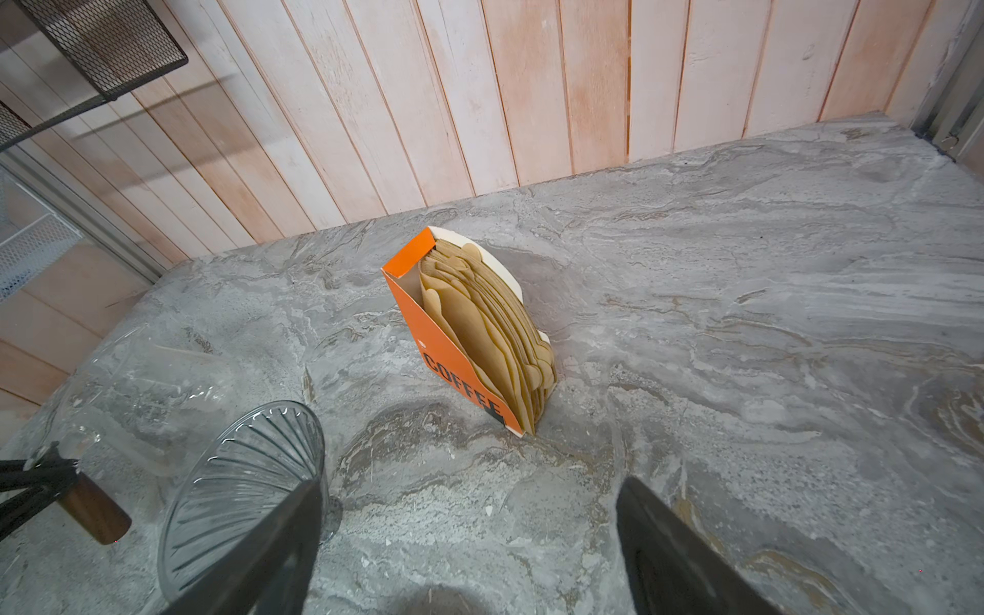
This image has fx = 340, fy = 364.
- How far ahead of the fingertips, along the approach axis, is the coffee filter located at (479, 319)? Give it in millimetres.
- Around 148 millimetres to go.
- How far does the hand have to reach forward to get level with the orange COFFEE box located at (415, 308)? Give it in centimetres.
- Roughly 15.2 centimetres ahead of the tips.
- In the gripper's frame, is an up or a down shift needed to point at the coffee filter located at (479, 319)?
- You'd move down.
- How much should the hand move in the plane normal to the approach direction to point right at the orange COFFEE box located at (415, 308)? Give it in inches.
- It's 1.4 inches left and 1.0 inches down.
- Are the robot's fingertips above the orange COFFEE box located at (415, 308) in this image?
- No.
